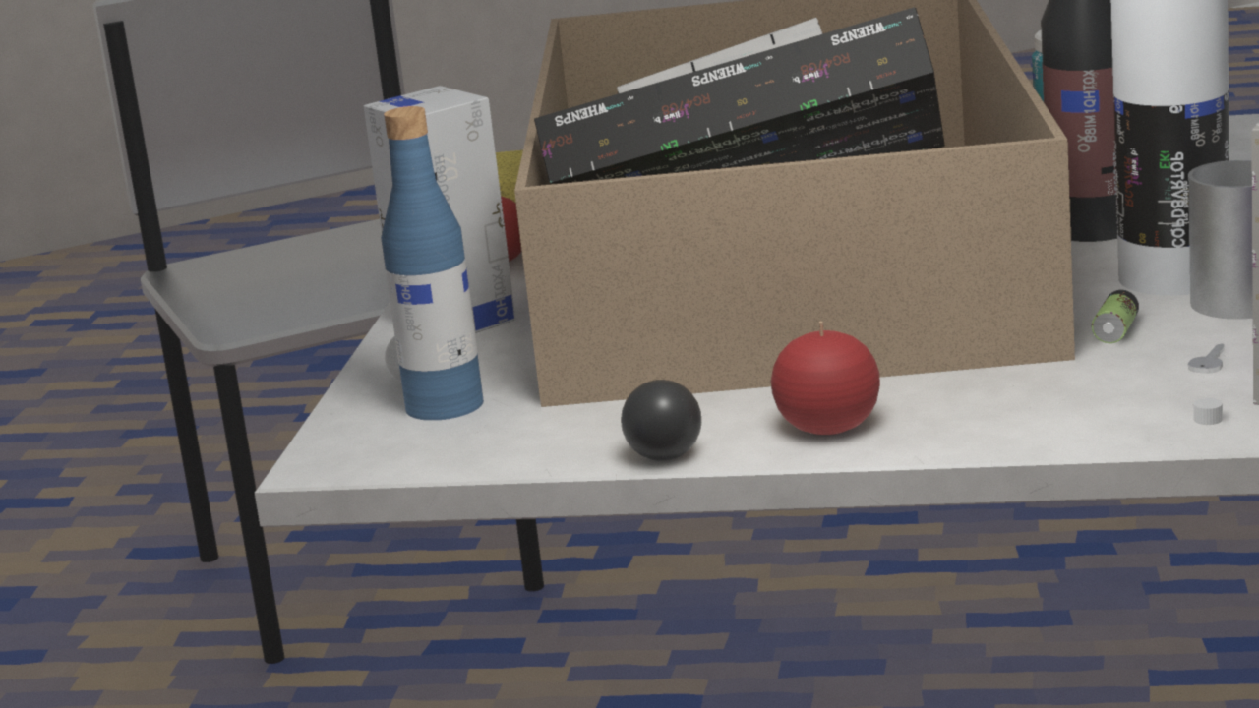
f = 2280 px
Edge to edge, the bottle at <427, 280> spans 0.06 metres.
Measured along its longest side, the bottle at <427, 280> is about 0.24 metres.
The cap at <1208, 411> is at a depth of 1.56 metres.
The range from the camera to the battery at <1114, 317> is 1.71 metres.
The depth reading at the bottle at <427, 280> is 1.67 metres.
